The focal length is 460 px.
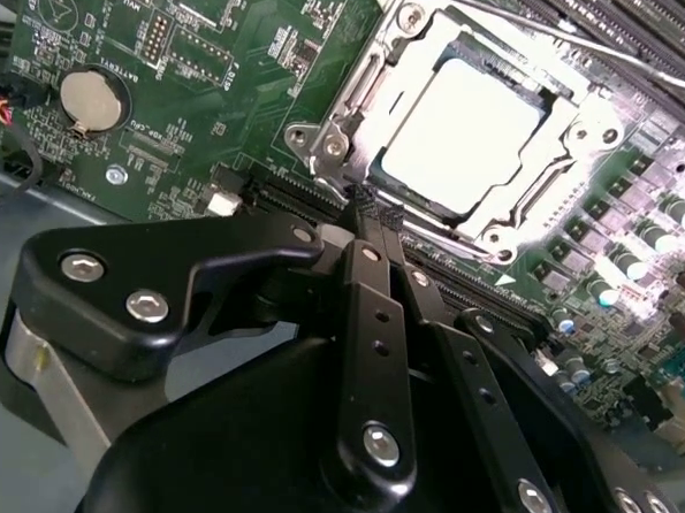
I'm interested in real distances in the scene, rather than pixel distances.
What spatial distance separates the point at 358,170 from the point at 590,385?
159 millimetres

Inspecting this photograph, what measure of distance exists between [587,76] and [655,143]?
0.038 meters

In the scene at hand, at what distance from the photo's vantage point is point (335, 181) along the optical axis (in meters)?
0.166

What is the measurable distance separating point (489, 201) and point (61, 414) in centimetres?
14.4

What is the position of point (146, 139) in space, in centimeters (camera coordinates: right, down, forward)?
(-7.0, -4.2, 16.1)

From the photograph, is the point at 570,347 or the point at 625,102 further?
the point at 570,347

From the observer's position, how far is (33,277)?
67mm

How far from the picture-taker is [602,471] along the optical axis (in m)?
0.082

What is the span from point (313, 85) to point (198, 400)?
0.385 ft

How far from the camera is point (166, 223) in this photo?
92 millimetres

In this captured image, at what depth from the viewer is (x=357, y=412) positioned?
0.066 m

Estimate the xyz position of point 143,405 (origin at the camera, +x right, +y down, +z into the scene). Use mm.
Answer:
(-30, 23, 68)

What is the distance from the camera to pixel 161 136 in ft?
0.527

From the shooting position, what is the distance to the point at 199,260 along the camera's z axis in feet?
0.285

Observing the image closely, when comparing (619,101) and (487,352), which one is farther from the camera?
(619,101)

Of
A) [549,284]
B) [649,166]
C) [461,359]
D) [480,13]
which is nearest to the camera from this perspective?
[461,359]

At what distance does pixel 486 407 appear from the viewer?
0.080 metres

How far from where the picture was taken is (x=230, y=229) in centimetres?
10.1

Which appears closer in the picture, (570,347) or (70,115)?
(70,115)

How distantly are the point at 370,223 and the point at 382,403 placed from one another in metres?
0.080

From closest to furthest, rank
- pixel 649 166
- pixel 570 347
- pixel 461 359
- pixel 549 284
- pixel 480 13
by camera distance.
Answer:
pixel 461 359
pixel 480 13
pixel 649 166
pixel 549 284
pixel 570 347

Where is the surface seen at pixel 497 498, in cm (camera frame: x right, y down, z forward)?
(2.1, 3.3, 6.3)

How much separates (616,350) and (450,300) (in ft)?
0.277
